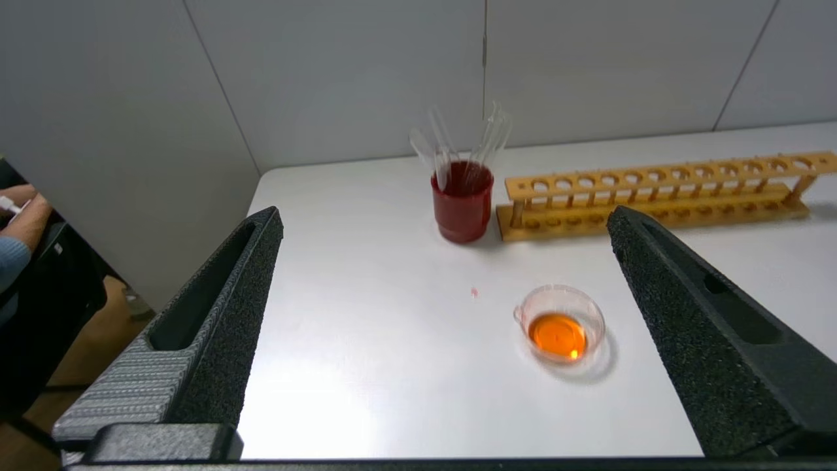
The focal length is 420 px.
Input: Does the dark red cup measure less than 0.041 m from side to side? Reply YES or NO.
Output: NO
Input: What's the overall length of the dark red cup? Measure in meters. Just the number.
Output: 0.111
